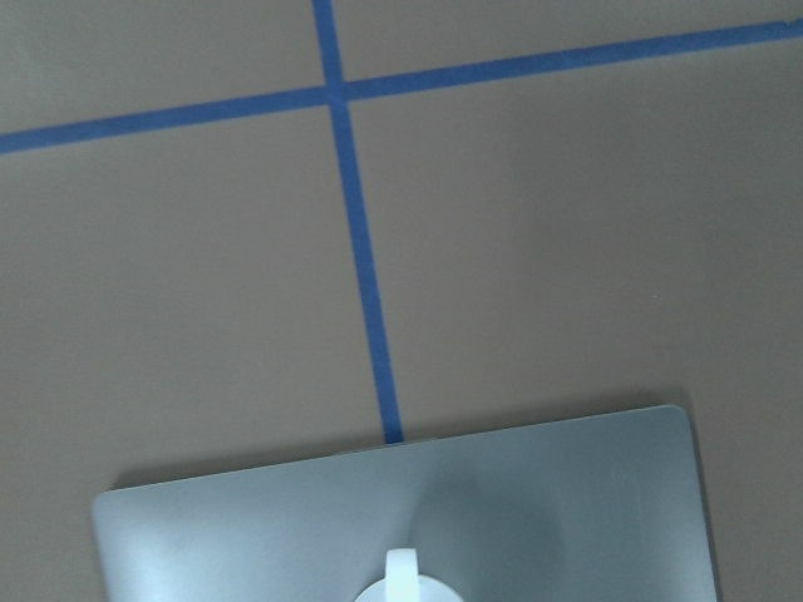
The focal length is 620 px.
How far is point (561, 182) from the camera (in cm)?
33.4
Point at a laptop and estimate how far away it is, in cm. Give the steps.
Location: (252, 541)
Opposite edges: (95, 503), (703, 503)
Apparent size = 703 − 95 = 608 px
Real size ≈ 33.5 cm
Distance = focal length × real size ÷ apparent size = 620 × 33.5 ÷ 608 = 34.2 cm
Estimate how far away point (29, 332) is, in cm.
34.2
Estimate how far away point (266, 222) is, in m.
0.338
